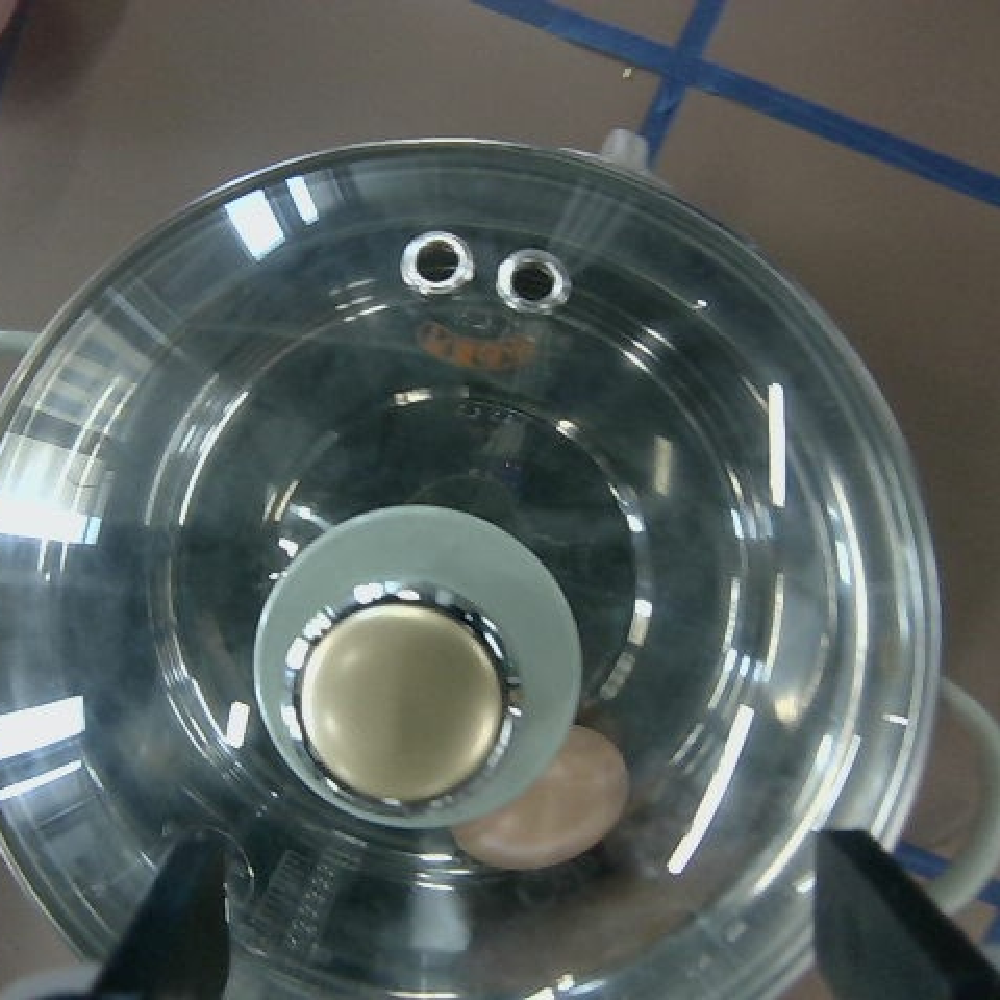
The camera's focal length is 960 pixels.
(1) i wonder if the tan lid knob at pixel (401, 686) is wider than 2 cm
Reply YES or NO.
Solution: YES.
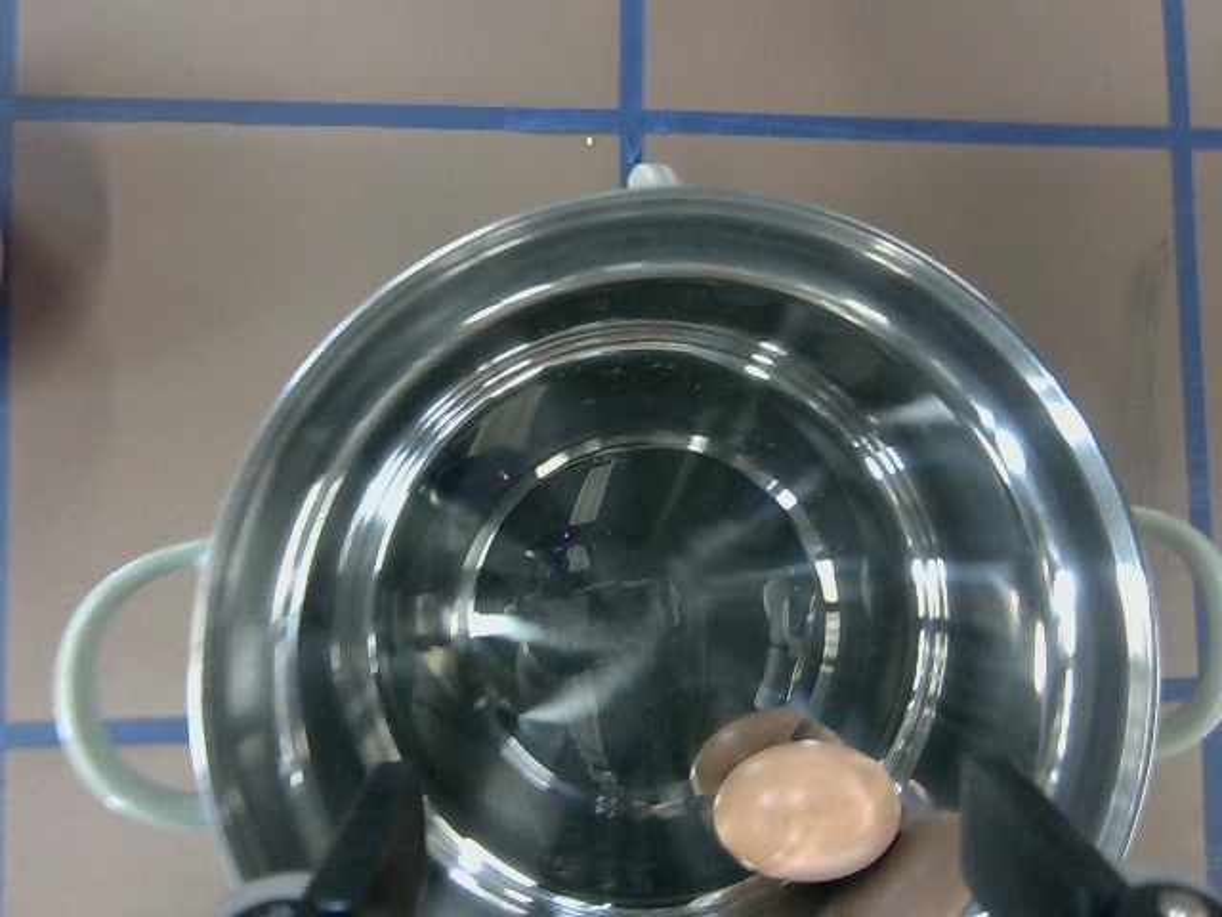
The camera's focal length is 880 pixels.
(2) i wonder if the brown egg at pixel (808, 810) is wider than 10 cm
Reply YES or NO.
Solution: NO.
